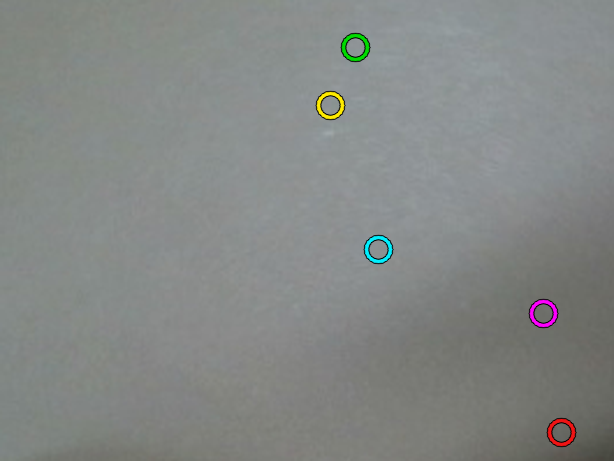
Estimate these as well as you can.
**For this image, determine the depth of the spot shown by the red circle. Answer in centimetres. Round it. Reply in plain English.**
Its depth is about 26 centimetres.

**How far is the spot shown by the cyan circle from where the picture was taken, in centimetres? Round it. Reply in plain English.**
About 27 centimetres.

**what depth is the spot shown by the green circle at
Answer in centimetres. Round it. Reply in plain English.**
The camera is 27 centimetres from the spot shown by the green circle.

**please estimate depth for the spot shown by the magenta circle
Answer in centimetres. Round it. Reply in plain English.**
Approximately 26 centimetres.

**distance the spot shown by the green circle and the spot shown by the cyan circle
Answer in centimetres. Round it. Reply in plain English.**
They're about 6 centimetres apart.

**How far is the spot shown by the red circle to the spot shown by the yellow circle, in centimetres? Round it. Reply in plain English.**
It's about 12 centimetres.

